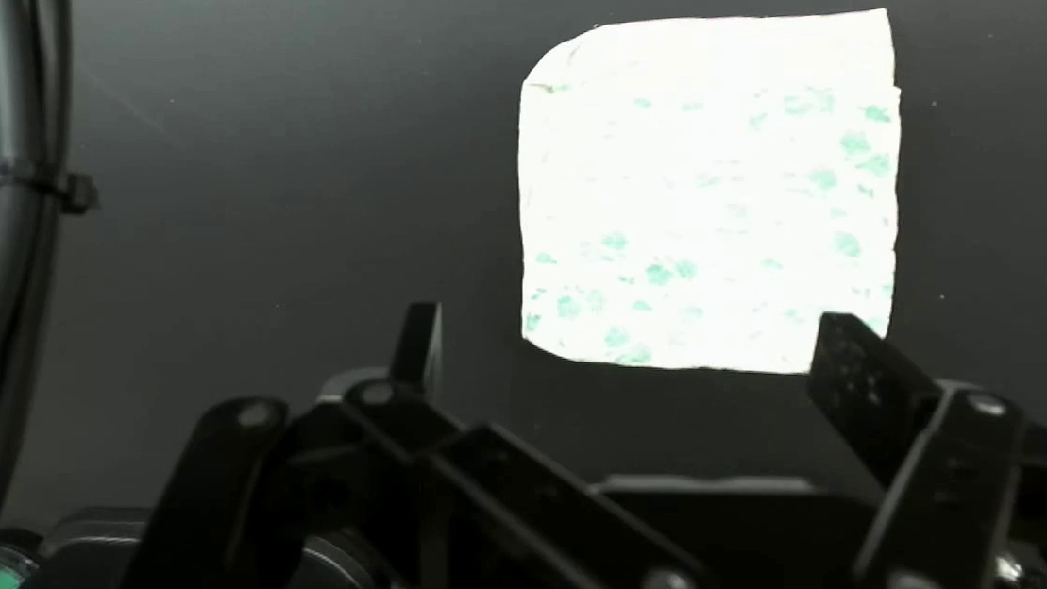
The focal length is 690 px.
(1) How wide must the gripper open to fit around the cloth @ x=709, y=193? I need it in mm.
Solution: approx. 182 mm
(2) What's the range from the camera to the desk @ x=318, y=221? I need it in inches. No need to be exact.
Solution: approx. 16 in
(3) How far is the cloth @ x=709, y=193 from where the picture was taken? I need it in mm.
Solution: approx. 349 mm
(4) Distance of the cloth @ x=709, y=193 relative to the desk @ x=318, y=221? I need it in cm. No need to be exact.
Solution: approx. 21 cm
